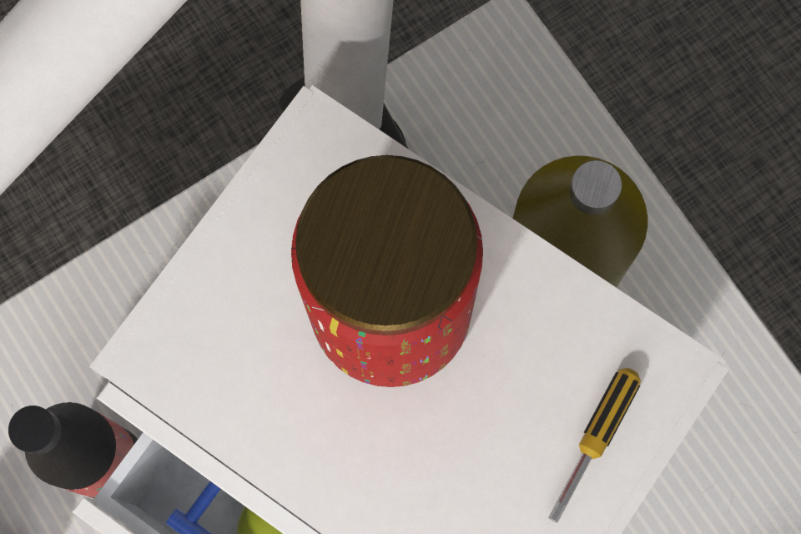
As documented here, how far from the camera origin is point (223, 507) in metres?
0.972

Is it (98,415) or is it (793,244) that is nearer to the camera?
(98,415)

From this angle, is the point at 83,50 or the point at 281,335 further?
the point at 281,335

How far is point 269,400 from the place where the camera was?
75.5cm

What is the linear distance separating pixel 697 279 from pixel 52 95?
632 millimetres

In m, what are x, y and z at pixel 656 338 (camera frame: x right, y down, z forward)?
(0.141, 0.039, 0.761)

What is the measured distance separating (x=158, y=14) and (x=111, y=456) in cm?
42.7

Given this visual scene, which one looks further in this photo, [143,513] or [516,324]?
[143,513]

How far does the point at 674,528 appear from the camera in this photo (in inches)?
43.02

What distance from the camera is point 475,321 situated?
764mm

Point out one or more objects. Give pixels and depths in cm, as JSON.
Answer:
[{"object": "bottle", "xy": [70, 445], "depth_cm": 92.6}]

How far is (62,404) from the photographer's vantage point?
3.199 ft

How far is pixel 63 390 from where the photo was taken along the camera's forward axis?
1.122 metres

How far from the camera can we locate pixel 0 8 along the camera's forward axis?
6.242ft

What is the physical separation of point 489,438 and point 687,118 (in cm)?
119.5

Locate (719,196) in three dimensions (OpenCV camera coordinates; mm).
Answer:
(424, -94, 1832)

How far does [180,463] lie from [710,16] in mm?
1186

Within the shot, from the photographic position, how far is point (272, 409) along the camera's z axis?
2.473 ft
